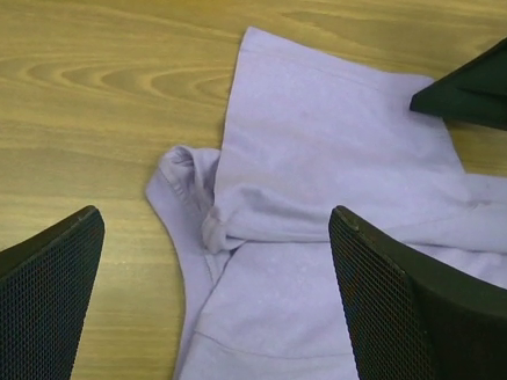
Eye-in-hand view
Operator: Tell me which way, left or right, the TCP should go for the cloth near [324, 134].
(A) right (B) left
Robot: A
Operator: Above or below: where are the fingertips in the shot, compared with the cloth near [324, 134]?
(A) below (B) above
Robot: A
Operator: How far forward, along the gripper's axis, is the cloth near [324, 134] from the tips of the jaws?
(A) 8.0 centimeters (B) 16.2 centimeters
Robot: B
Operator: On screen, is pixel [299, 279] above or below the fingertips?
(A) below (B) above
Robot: A
